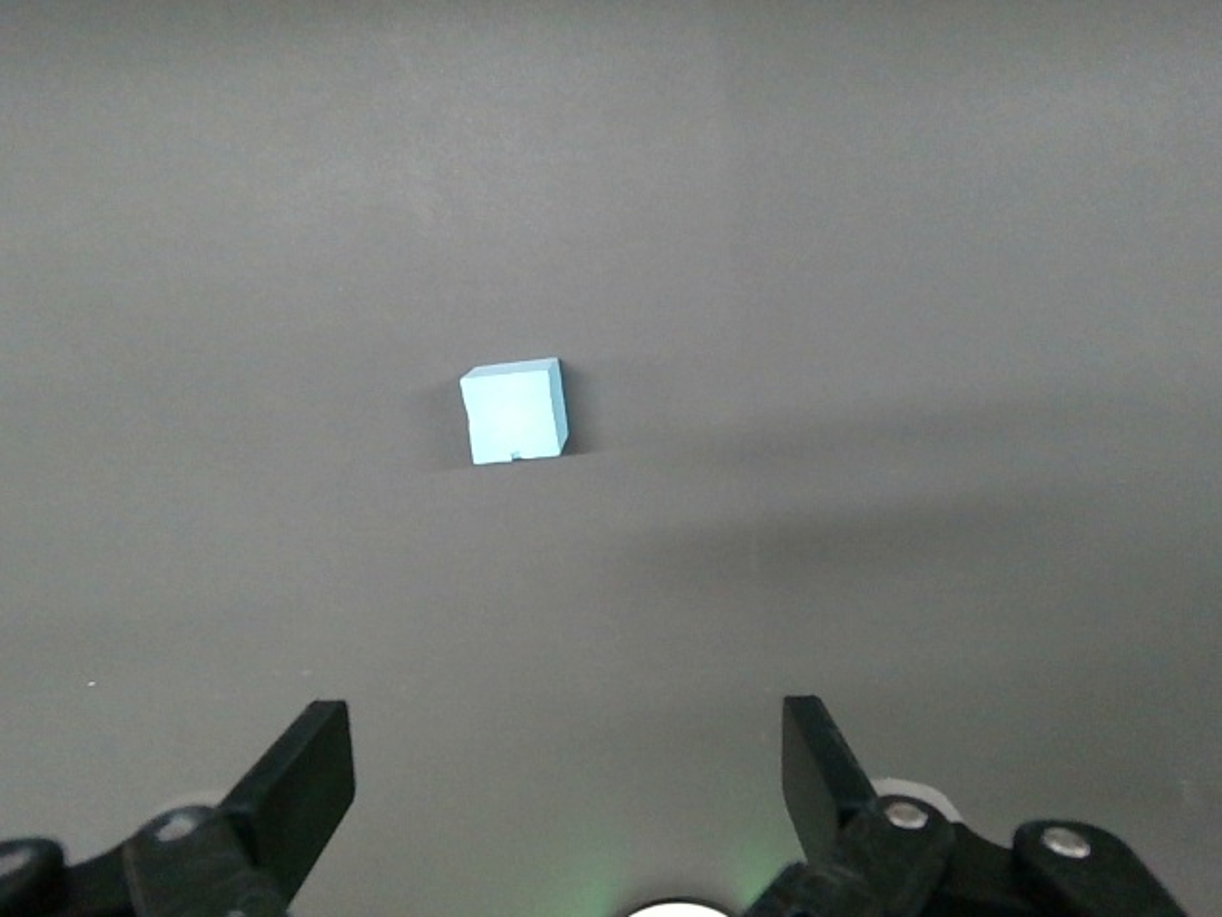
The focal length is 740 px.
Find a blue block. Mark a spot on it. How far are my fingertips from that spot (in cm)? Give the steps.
Where the fingertips would meet: pixel (570, 746), depth ≈ 16.4 cm
Blue block: pixel (516, 400), depth ≈ 49.3 cm
Forward = object depth − fingertip depth = 49.3 − 16.4 = 32.9 cm
Right of the fingertips ≈ -5.6 cm
Down from the fingertips ≈ -10.6 cm
Distance = √(forward² + right² + down²) = √(32.9² + (-5.6)² + (-10.6)²) = 35.0 cm
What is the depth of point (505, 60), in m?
0.495
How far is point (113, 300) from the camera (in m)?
0.542
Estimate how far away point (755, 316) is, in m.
0.534
